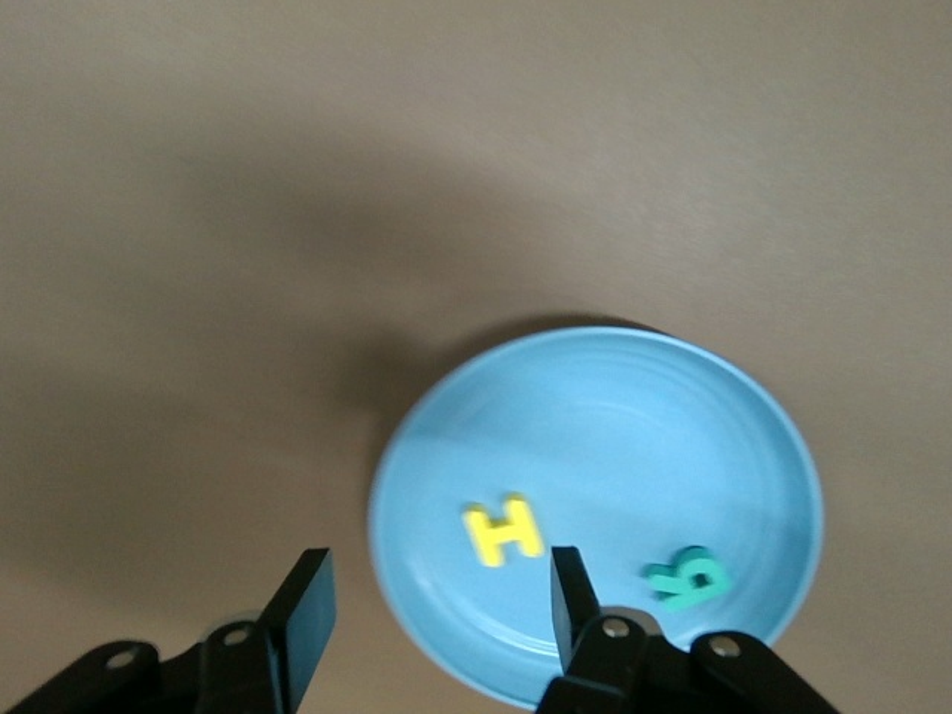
Distance from the fingertips to the blue plate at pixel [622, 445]: thirteen centimetres.
